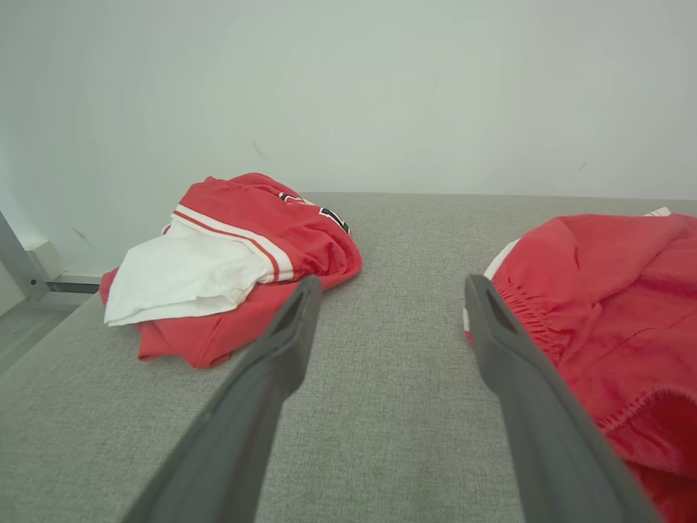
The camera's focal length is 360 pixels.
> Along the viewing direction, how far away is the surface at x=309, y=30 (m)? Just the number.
0.571
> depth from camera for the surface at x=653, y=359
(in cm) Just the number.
19.2
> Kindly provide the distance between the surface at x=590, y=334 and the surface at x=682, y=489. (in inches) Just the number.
3.7
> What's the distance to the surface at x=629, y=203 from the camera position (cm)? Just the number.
41.2
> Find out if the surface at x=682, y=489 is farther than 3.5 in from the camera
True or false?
True.
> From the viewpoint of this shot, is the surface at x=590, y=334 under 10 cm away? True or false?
False.
